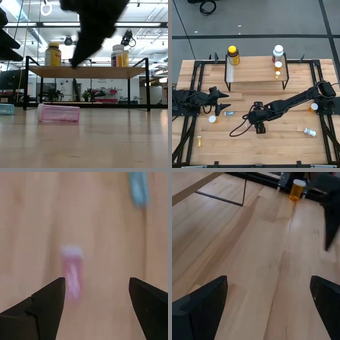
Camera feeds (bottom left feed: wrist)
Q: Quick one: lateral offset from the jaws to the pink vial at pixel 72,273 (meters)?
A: 0.03 m left or so.
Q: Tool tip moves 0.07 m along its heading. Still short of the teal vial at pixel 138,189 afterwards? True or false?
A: true
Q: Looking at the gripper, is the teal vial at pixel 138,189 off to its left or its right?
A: Easy: right.
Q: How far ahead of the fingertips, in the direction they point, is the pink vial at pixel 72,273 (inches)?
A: Roughly 3 in ahead of the tips.
